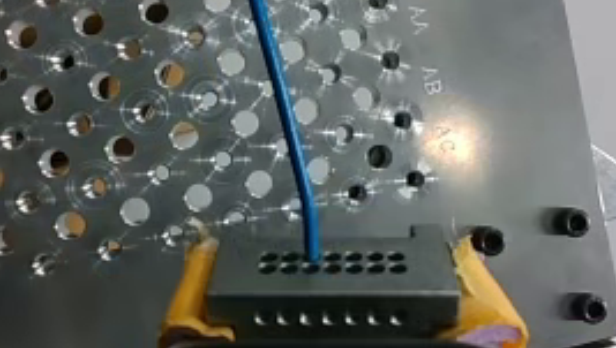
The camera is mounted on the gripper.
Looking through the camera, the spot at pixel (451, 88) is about 228 mm away.
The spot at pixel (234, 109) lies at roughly 221 mm from the camera.
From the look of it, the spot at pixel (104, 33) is 216 mm from the camera.
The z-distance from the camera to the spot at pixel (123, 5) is 216 mm.
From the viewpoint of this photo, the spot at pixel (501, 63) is 230 mm away.
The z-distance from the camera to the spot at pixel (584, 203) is 235 mm.
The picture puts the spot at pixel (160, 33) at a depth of 217 mm.
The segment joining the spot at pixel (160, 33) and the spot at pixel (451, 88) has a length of 95 mm.
